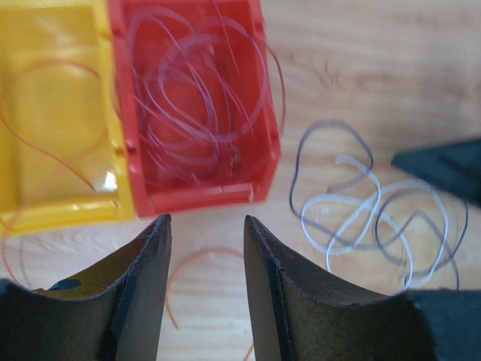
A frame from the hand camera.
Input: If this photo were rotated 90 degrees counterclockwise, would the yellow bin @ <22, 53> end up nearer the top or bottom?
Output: Bottom
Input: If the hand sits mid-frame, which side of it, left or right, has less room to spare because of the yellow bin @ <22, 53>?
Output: Left
